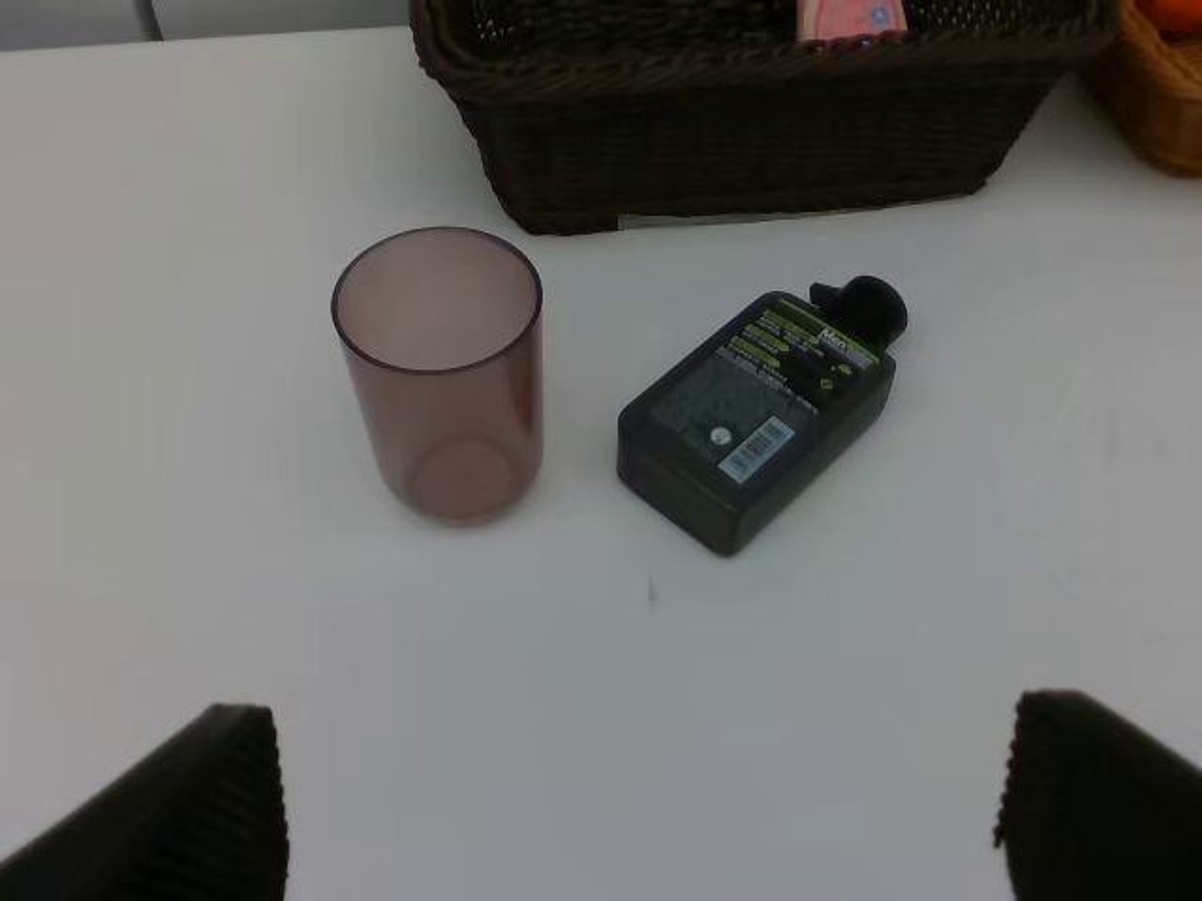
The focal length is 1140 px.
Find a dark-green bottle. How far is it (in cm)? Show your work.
Pixel: (755, 417)
Edges: (711, 336), (831, 463)
Span in the image = √((831 - 711)² + (463 - 336)²) = 175 px
Physical span ≈ 7.0 cm
Depth = focal length × physical span / span in the image = 1140 × 7.0 / 175 = 45.6 cm
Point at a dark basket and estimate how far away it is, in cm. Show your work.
Pixel: (752, 134)
Edges: (461, 117), (1032, 117)
Span in the image = 1032 - 461 = 571 px
Physical span ≈ 25.3 cm
Depth = focal length × physical span / span in the image = 1140 × 25.3 / 571 = 50.5 cm
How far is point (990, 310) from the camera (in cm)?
52.6
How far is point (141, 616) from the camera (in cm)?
40.8
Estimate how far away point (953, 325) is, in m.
0.52
